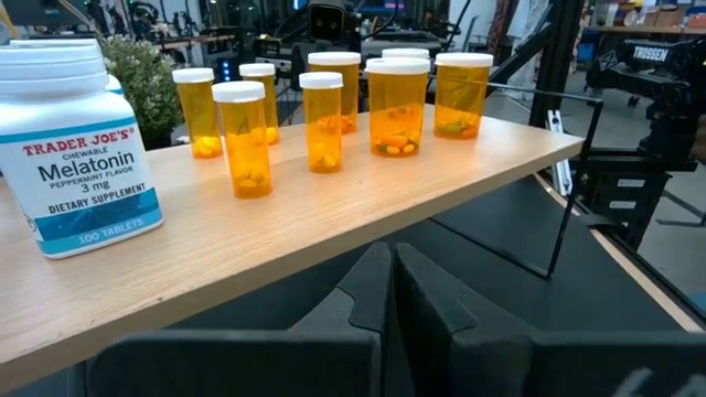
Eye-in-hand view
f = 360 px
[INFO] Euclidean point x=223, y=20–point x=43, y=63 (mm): 4392
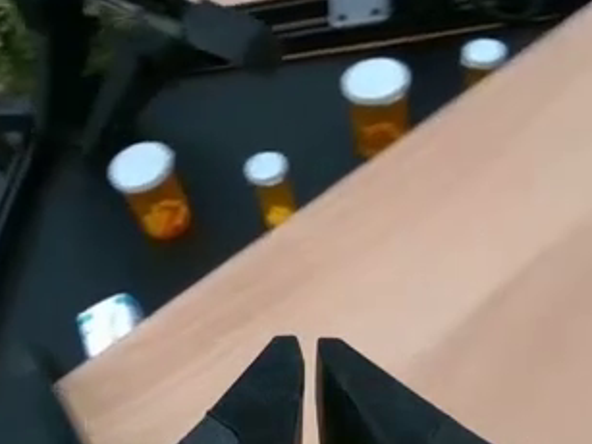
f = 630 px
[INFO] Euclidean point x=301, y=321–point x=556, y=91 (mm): 168
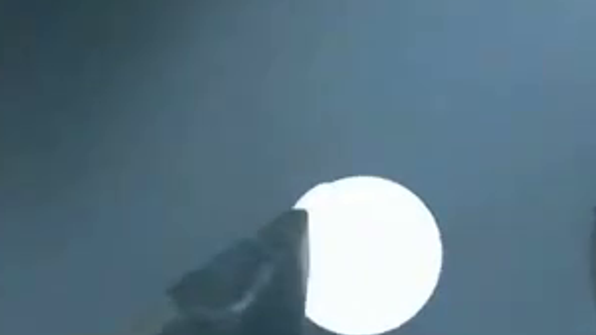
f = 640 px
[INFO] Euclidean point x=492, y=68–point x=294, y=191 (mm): 98
